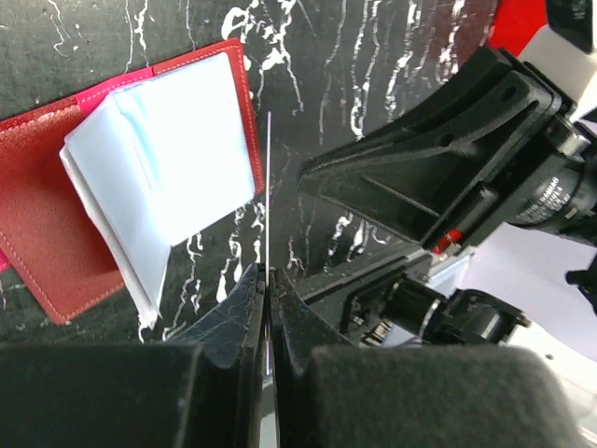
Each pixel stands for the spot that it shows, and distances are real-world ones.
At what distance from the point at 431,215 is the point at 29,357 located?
0.733ft

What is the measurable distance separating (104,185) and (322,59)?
0.193m

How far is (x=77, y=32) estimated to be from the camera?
174 millimetres

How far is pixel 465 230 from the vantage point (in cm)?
22.2

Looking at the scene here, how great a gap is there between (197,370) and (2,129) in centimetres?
17.7

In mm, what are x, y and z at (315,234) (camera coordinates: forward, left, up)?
(369, -15, -10)

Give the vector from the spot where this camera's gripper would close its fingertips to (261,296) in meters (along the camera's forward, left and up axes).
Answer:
(-0.035, -0.002, -0.001)

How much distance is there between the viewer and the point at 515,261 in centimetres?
70.3

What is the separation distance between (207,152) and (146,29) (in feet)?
0.232

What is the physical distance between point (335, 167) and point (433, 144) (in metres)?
0.051

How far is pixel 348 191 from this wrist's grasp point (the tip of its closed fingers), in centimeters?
10.0

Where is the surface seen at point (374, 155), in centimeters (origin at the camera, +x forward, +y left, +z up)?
(21.7, -4.0, 3.6)

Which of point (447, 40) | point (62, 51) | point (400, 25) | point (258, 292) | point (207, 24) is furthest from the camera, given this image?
point (447, 40)

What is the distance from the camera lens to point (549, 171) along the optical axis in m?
0.195

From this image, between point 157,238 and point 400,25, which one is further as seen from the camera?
point 400,25

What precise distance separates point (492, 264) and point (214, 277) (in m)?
0.599

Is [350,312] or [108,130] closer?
[108,130]

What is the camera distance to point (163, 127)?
210 mm

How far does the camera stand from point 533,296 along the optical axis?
0.695m

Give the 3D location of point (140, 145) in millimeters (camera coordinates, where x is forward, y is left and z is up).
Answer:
(205, 82, 41)

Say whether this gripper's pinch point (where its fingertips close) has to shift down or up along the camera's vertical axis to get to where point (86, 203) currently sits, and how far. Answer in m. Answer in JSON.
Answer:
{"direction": "up", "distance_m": 0.027}

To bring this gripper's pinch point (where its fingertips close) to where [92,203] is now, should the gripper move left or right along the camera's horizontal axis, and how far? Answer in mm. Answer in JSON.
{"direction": "left", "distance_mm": 70}

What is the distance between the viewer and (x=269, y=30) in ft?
0.825

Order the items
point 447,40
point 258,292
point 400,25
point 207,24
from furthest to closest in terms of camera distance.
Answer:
point 447,40, point 400,25, point 207,24, point 258,292

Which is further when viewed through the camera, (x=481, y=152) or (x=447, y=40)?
(x=447, y=40)

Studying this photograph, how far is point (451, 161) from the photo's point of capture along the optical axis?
0.218 metres

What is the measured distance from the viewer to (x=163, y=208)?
0.228m
